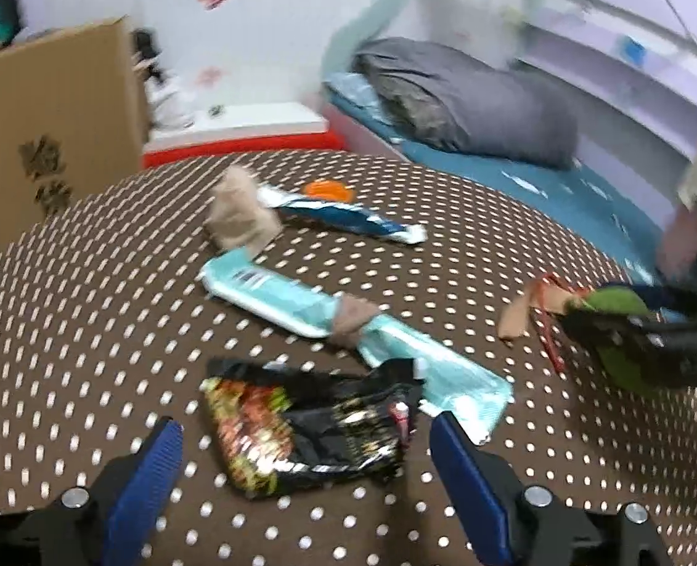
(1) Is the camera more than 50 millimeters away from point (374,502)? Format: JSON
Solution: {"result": true}
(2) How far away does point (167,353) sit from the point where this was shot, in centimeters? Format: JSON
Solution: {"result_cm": 15}
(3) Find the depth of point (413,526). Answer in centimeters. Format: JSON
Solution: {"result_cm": 11}
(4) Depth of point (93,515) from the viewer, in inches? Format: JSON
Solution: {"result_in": 2}
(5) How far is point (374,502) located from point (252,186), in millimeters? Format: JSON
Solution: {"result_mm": 166}
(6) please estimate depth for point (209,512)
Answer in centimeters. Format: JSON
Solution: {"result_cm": 10}
